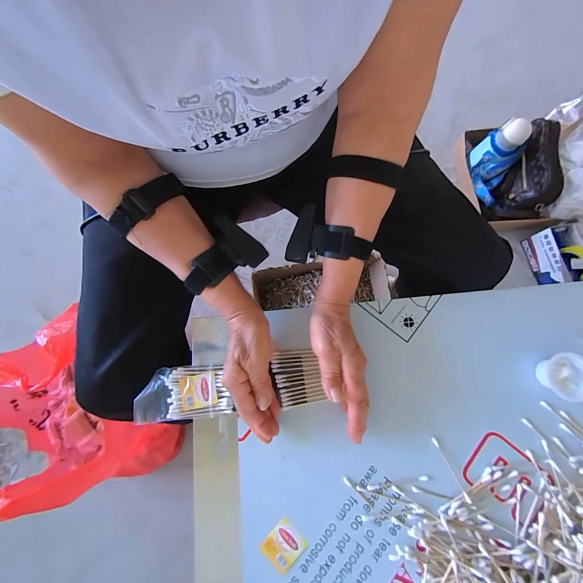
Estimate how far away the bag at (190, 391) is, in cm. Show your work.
Endpoints: (133, 407), (231, 397)
Actual size ~ 12.6 cm
Size in the image = sqrt((231 - 133)**2 + (407 - 397)**2) = 99 px
Focal length ~ 260 px
Distance from the camera = focal length * actual size / size in the image = 260 * 12.6 / 99 = 33.1 cm
